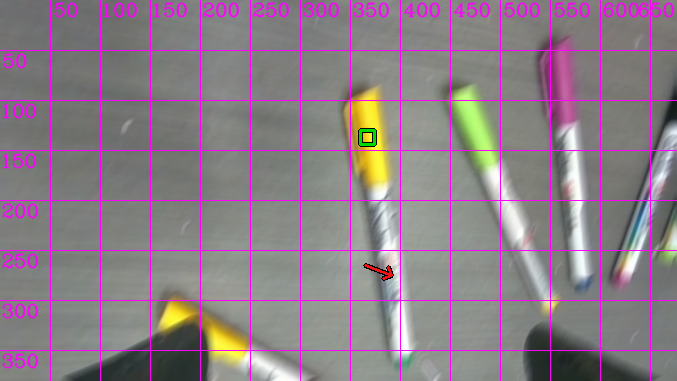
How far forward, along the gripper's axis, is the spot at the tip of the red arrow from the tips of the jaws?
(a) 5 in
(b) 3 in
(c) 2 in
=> b
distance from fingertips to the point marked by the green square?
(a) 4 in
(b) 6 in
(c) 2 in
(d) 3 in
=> a
